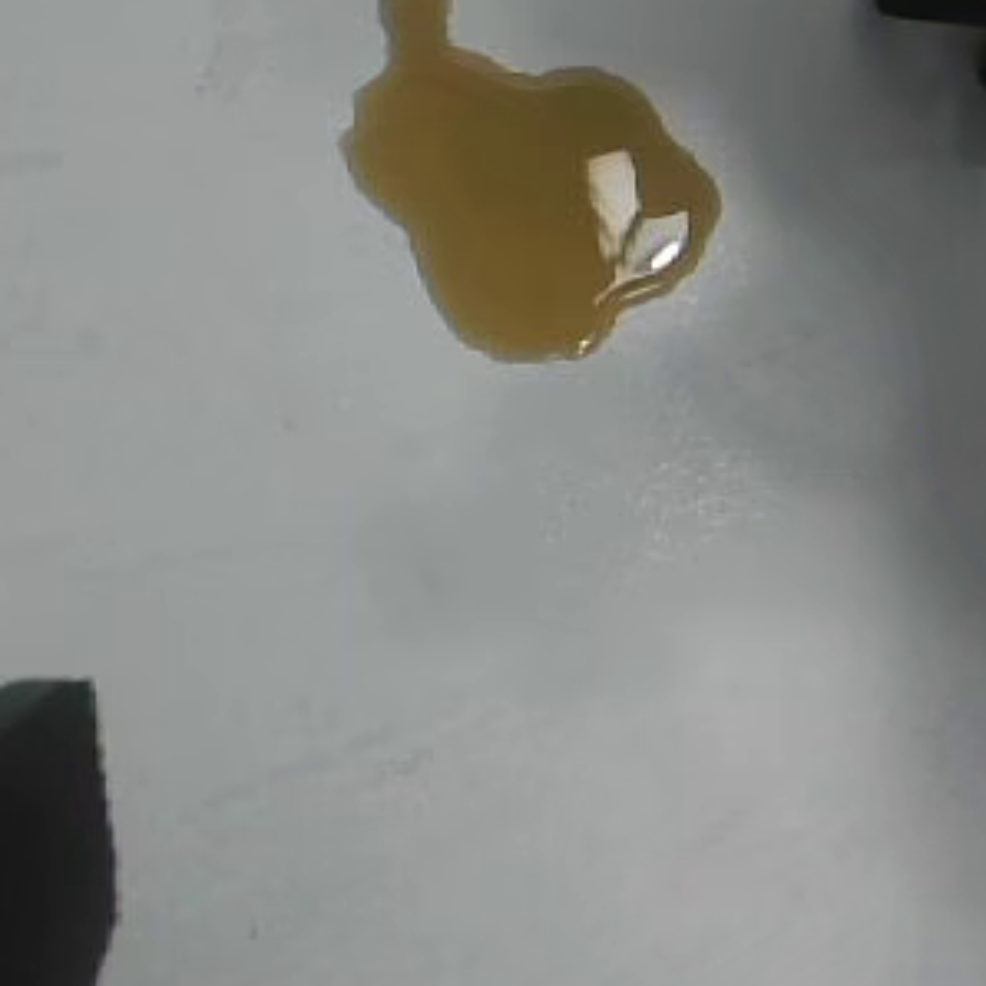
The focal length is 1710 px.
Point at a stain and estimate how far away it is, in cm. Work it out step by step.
Pixel: (547, 196)
Edge pixels: (380, 2), (626, 310)
Size in the image = sqrt((626 - 380)^2 + (310 - 2)^2) = 394 px
Physical size: about 7.0 cm
Distance = focal length * physical size / size in the image = 1710 * 7.0 / 394 = 30.4 cm
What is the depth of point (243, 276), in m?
0.290
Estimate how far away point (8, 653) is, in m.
0.278
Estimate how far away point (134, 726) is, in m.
0.290
